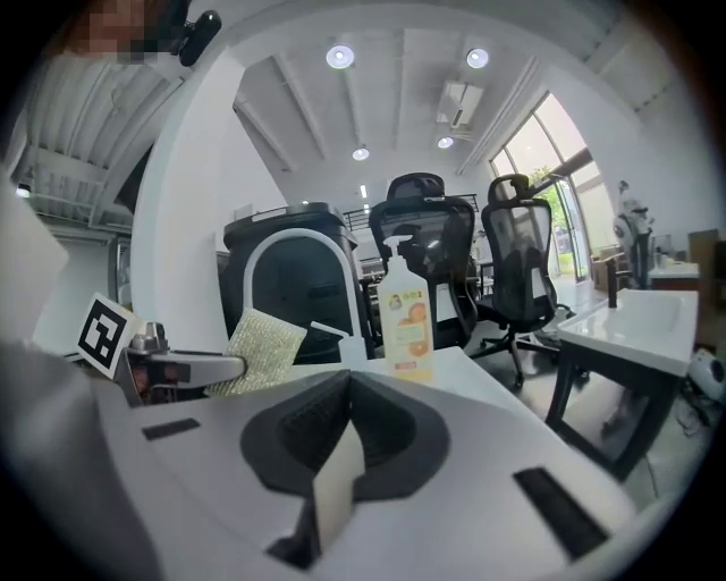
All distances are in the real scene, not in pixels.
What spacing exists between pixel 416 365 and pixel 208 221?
78.1 cm

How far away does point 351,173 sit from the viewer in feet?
16.370

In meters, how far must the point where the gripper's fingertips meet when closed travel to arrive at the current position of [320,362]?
0.538

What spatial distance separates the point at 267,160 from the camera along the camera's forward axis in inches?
169.42

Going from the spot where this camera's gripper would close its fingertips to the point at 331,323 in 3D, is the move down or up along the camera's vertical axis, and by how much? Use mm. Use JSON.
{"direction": "down", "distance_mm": 73}

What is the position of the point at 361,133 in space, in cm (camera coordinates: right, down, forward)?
(16.4, -462.7, 406.1)

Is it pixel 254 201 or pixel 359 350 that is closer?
pixel 359 350

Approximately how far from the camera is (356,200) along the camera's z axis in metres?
5.399

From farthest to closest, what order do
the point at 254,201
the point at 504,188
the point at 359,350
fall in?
the point at 254,201
the point at 504,188
the point at 359,350

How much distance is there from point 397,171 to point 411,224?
18.884ft

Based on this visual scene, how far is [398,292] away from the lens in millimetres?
307

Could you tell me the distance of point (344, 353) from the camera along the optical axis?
342 mm

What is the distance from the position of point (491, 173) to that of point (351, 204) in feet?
16.017

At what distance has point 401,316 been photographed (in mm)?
308

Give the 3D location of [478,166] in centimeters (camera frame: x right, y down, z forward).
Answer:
(424.3, -425.2, 443.4)

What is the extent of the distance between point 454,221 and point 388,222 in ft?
1.010

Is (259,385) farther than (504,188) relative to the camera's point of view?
No

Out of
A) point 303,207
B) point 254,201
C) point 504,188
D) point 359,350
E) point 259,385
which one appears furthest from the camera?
point 254,201

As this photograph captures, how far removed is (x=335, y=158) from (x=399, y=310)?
6.142 m

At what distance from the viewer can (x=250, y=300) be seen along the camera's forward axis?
0.927 feet

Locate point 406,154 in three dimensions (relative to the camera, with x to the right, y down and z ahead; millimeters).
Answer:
(1693, -4456, 4725)

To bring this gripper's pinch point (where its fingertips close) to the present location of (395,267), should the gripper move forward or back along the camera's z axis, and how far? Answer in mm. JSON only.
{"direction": "forward", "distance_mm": 222}

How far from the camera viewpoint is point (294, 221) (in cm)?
56.5

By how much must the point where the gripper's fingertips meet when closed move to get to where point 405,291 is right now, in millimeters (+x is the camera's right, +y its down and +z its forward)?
(98, -49, 199)

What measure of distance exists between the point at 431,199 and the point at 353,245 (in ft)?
1.250

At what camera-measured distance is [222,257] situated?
2.639 ft

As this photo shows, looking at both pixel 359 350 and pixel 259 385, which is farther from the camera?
pixel 359 350
